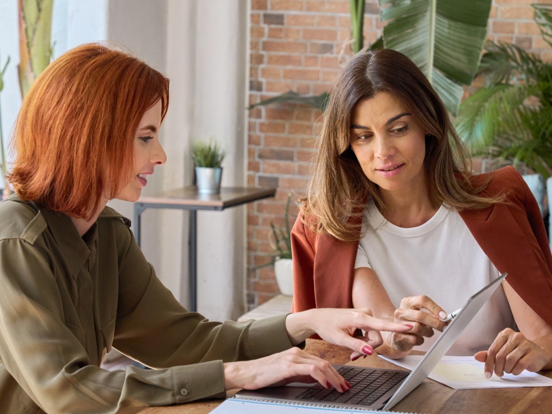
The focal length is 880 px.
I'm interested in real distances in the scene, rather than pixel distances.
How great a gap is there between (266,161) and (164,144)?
2.66 ft

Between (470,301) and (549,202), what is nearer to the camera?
(470,301)

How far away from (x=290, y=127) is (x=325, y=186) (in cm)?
318

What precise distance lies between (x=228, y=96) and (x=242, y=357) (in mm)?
3550

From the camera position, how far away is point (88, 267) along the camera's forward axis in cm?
161

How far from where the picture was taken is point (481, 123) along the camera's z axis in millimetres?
4481

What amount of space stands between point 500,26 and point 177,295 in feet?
7.80

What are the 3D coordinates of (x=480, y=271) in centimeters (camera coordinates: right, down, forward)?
(49, 15, 213)

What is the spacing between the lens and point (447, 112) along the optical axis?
2175 millimetres

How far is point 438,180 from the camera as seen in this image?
7.13 ft

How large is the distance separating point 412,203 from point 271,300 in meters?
2.76

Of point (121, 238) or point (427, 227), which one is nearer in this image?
point (121, 238)

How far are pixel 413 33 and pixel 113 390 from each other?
96.7 inches

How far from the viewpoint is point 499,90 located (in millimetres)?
4422

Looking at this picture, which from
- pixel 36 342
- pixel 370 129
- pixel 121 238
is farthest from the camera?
pixel 370 129

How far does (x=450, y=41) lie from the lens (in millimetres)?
3416

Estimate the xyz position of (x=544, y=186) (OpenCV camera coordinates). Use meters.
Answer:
(1.35, -0.11, 4.50)

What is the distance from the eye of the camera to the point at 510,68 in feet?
15.0

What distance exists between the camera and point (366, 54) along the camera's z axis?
2.15 m

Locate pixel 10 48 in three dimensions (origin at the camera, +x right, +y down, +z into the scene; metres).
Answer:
(-1.66, -0.99, 5.50)

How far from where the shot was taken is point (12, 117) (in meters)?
5.38

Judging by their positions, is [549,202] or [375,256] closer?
[375,256]

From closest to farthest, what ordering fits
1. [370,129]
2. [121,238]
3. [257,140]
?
[121,238] < [370,129] < [257,140]
